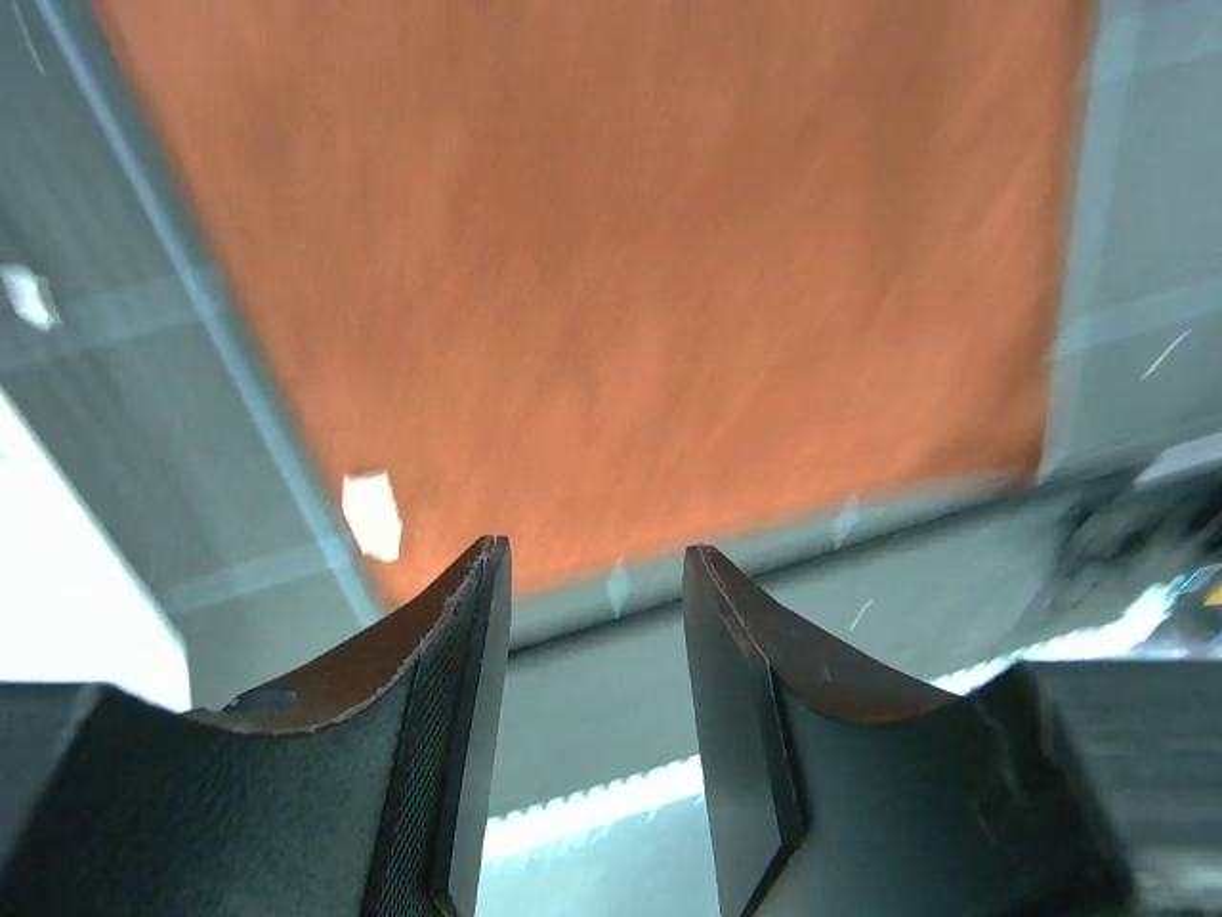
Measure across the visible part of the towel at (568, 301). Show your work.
Physical size ≈ 30.9 cm
Edge pixels: (241, 301), (1054, 301)
Apparent size = 1054 − 241 = 813 px
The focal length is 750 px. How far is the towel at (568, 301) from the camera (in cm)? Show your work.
Distance = focal length × physical size / apparent size = 750 × 30.9 / 813 = 28.5 cm
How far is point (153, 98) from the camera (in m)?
0.21
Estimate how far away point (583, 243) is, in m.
0.25
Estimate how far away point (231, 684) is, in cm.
31.9
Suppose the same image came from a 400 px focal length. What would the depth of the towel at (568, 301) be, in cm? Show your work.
Distance = focal length × physical size / apparent size = 400 × 30.9 / 813 = 15.2 cm
